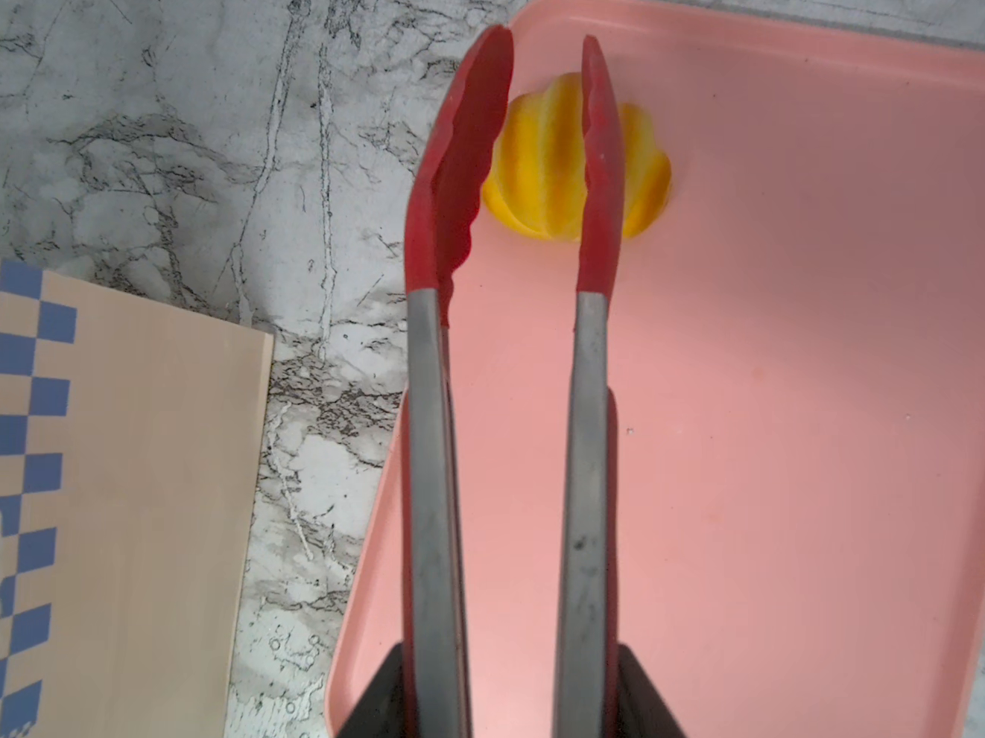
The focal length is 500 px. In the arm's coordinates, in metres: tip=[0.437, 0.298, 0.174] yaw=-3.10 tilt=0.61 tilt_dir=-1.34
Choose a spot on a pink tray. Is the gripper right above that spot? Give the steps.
Pink tray: at (834, 295)
Going straight down, the gripper lands at: (548, 543)
Offset right in the picture ≈ 0.138 m
Offset up in the picture ≈ 0.109 m
Picture right, in the arm's axes = (cos(yaw), sin(yaw)) = (cos(-3.10), sin(-3.10)) = (-0.999, -0.042)
Picture up, in the arm's axes = (-sin(yaw), cos(yaw)) = (0.042, -0.999)
Move = offset right × picture right + offset up × picture up = 0.138 × (-0.999, -0.042) + 0.109 × (0.042, -0.999) = (-0.133, -0.115) m
Target = tip + move = (0.437, 0.298) + (-0.133, -0.115) = (0.304, 0.183) m
Distance to move = √((-0.133)² + (-0.115)²) = 0.176 m
Lined up (within 0.02 m)? 0.176 ≥ 0.02, so no
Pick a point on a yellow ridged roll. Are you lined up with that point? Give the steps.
Yellow ridged roll: at (536, 192)
Going straight down, the gripper lands at: (548, 543)
Offset right in the picture ≈ -0.001 m
Offset up in the picture ≈ 0.150 m
Picture right, in the arm's axes = (cos(yaw), sin(yaw)) = (cos(-3.10), sin(-3.10)) = (-0.999, -0.042)
Picture up, in the arm's axes = (-sin(yaw), cos(yaw)) = (0.042, -0.999)
Move = offset right × picture right + offset up × picture up = -0.001 × (-0.999, -0.042) + 0.150 × (0.042, -0.999) = (0.007, -0.150) m
Target = tip + move = (0.437, 0.298) + (0.007, -0.150) = (0.444, 0.148) m
Distance to move = √(0.007² + (-0.150)²) = 0.150 m
Lined up (within 0.02 m)? 0.150 ≥ 0.02, so no
